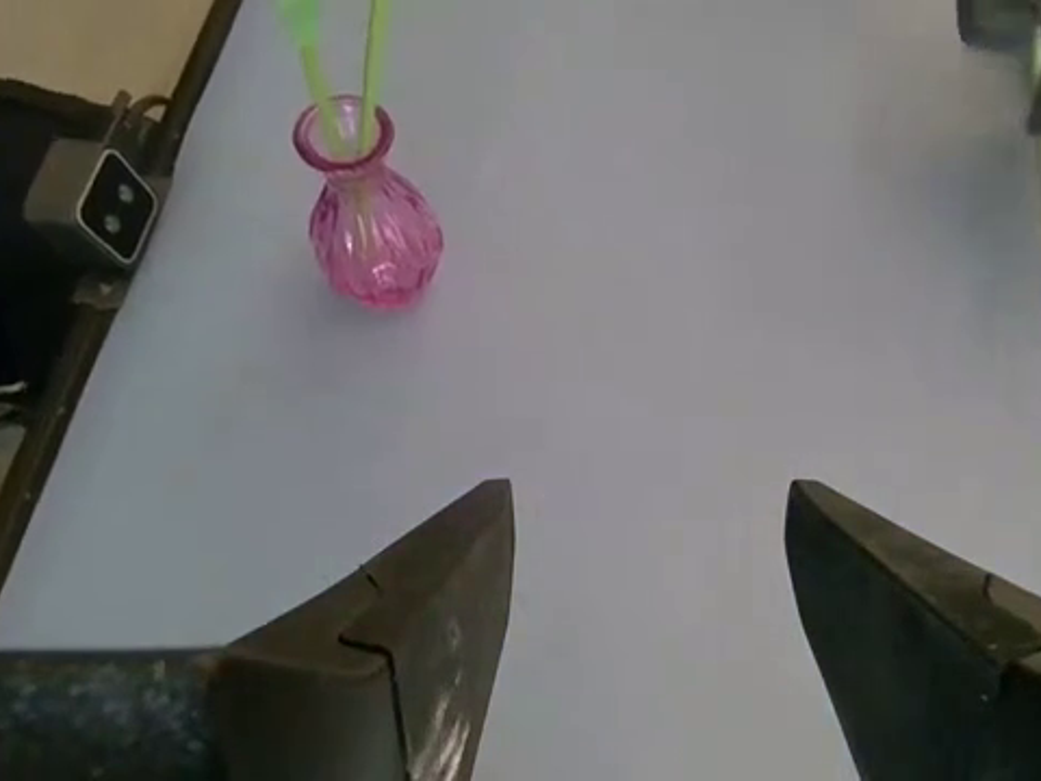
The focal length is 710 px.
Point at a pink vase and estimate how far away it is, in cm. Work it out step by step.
Location: (374, 226)
Edges: (308, 229), (409, 183)
Span in pixels = sqrt((409 - 308)^2 + (229 - 183)^2) = 111 px
Real span: about 5.1 cm
Distance from the camera = focal length * real span / span in pixels = 710 * 5.1 / 111 = 32.6 cm
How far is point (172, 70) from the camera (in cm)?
41.3
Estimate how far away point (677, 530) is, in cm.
34.3
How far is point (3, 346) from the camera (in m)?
0.794
